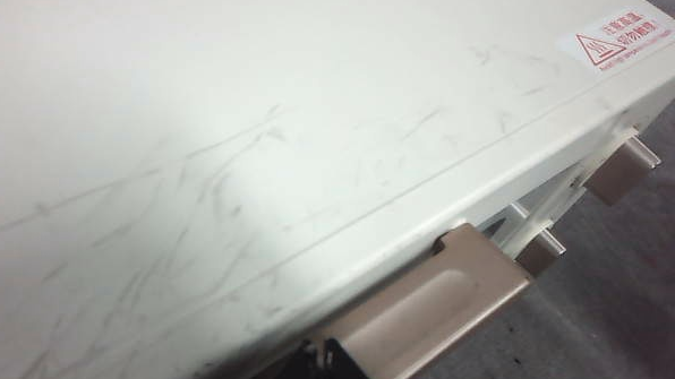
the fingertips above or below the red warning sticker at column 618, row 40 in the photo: below
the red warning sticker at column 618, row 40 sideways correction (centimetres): right: 11.8
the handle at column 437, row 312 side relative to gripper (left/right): right
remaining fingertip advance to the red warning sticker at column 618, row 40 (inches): 4.1
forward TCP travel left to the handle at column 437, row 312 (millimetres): 12
